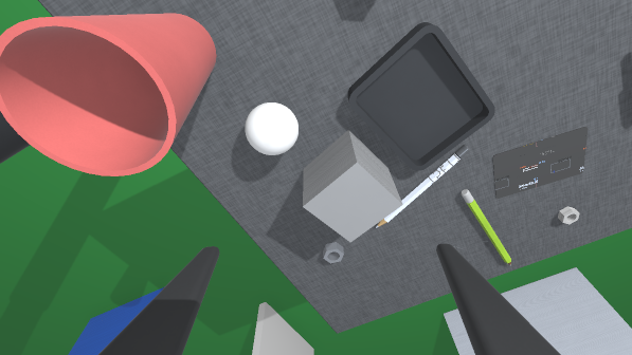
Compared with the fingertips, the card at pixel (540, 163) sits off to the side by 200 mm to the right.
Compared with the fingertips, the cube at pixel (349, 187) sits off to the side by 15 mm to the right.
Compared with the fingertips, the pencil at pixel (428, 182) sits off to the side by 91 mm to the right.
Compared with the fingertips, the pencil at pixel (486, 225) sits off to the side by 161 mm to the right.
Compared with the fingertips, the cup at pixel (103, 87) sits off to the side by 125 mm to the left.
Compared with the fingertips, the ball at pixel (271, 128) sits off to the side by 40 mm to the left.
